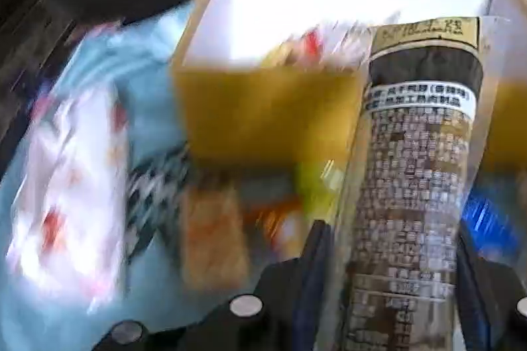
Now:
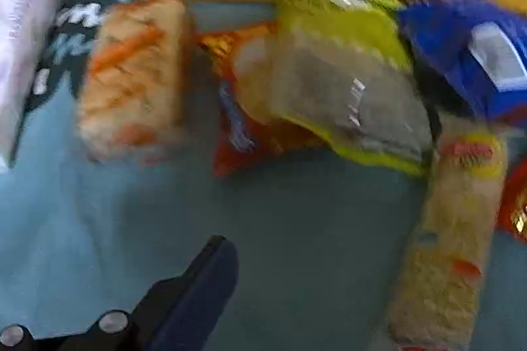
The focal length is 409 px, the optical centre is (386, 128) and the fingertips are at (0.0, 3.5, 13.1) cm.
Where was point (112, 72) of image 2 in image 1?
[202, 244]
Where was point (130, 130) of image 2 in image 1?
[224, 283]
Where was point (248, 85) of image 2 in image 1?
[290, 248]
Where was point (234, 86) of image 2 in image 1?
[282, 248]
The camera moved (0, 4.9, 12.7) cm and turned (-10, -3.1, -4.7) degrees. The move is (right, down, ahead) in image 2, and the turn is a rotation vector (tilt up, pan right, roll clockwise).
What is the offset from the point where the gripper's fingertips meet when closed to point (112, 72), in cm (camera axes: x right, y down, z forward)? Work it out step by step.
Same point in image 1: (202, 244)
Lens distortion: too large to triangulate
Estimated depth ≈ 14.8 cm
Right of the camera ≈ -12.0 cm
Down from the camera ≈ -2.4 cm
From the fingertips = (right, down, depth) − fingertips = (-12.0, -2.4, 14.8) − (0.0, 3.5, 13.1) = (-12.0, -5.9, 1.7) cm
Would the fingertips close on that exact spot? no
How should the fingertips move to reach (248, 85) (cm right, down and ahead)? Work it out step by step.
Same point in image 1: (290, 248)
Lens distortion: too large to triangulate
Estimated depth ≈ 16.2 cm
Right of the camera ≈ -5.7 cm
Down from the camera ≈ -1.8 cm
From the fingertips = (right, down, depth) − fingertips = (-5.7, -1.8, 16.2) − (0.0, 3.5, 13.1) = (-5.7, -5.3, 3.1) cm
Would the fingertips close on that exact spot? no
